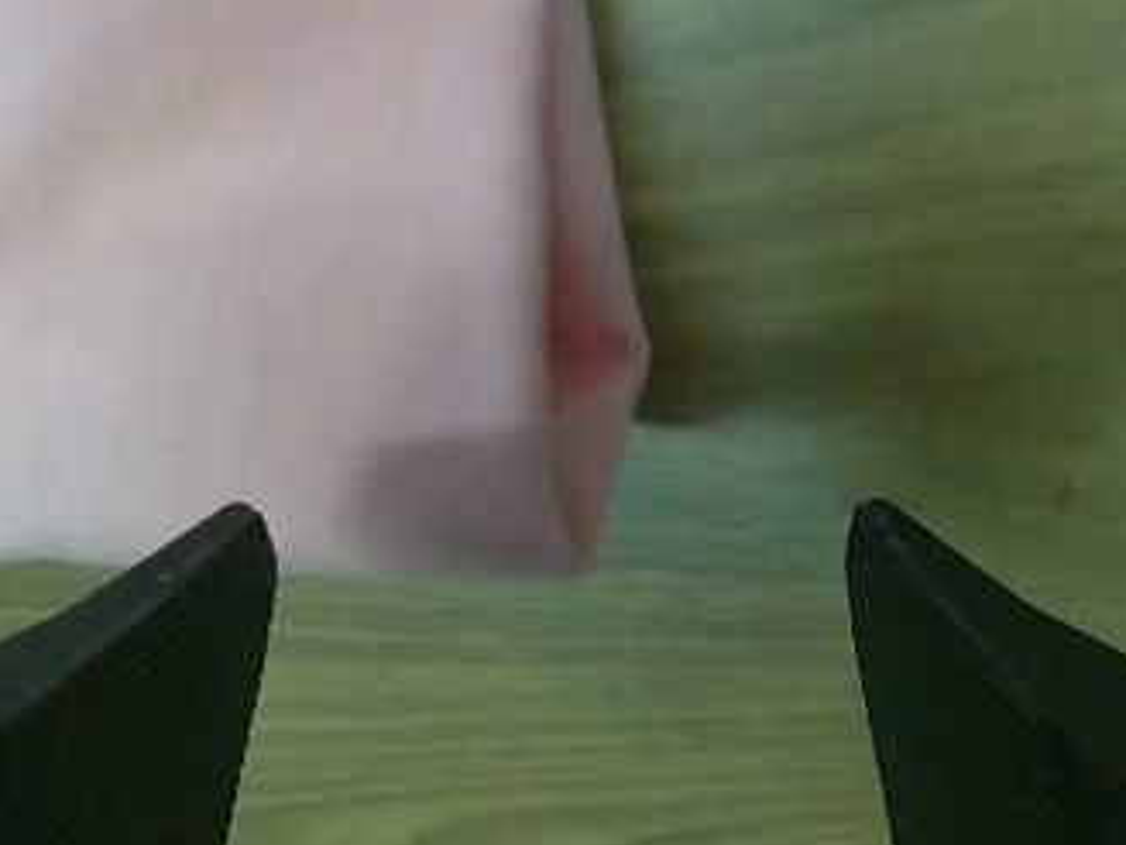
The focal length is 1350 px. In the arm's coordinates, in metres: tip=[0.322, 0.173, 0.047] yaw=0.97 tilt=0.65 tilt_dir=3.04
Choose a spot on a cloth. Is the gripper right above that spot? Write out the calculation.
Cloth: at (53, 135)
Spot straight below the gripper: (618, 464)
Offset right in the image ≈ -0.079 m
Offset up in the image ≈ 0.038 m
Image right, in the arm's axes = (cos(yaw), sin(yaw)) = (cos(0.97), sin(0.97)) = (0.565, 0.825)
Image up, in the arm's axes = (-sin(yaw), cos(yaw)) = (-0.825, 0.565)
Move = offset right × image right + offset up × image up = -0.079 × (0.565, 0.825) + 0.038 × (-0.825, 0.565) = (-0.076, -0.044) m
Target = tip + move = (0.322, 0.173) + (-0.076, -0.044) = (0.246, 0.129) m
Length of the move = √((-0.076)² + (-0.044)²) = 0.088 m
Lined up (within 0.02 m)? 0.088 ≥ 0.02, so no
